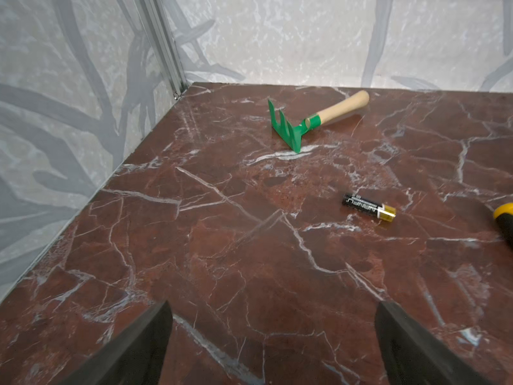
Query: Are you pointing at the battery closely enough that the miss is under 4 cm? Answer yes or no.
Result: no
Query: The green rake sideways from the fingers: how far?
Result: right: 5.9 cm
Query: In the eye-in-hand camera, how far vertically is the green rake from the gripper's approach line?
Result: up: 3.2 cm
